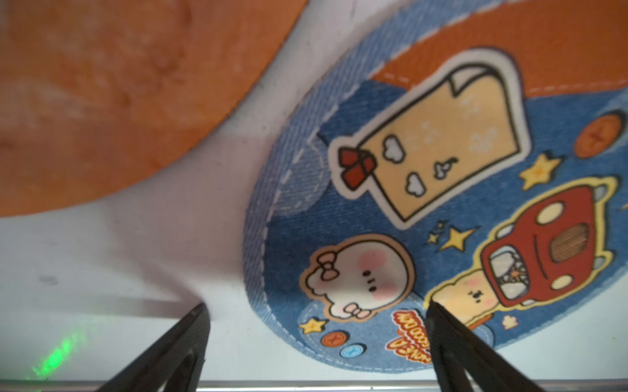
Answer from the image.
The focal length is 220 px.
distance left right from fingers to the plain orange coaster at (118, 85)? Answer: Probably 42 millimetres to the left.
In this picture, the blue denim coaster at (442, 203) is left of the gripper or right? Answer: Going by the photo, right.
